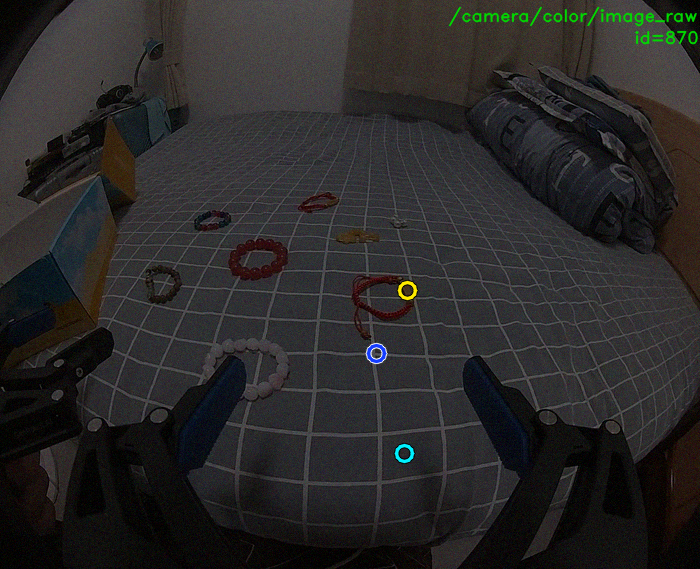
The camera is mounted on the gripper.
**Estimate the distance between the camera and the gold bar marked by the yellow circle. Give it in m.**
0.289

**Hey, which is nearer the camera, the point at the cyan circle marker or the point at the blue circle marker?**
point at the cyan circle marker

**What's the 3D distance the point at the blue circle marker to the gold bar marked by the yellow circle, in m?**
0.088

